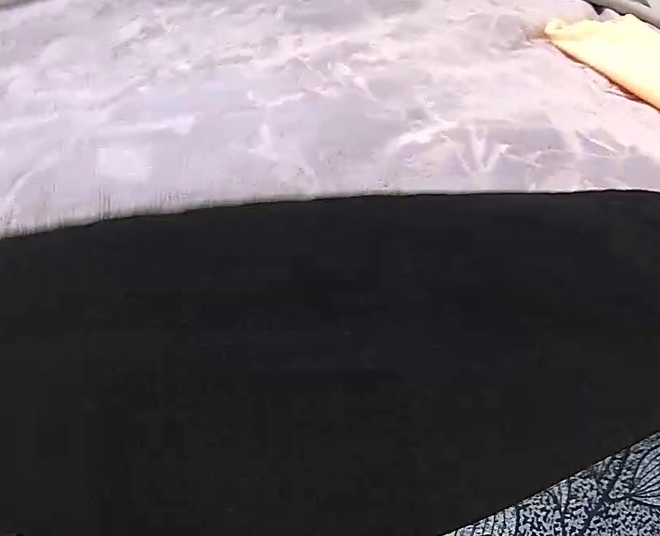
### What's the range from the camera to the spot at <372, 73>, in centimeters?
Its depth is about 26.2 cm.

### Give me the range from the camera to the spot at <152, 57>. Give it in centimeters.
Maybe 26.3 cm.

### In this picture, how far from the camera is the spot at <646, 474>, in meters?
About 0.130 m.

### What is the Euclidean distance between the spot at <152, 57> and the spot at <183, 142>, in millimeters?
It's about 117 mm.

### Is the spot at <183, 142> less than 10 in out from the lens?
yep

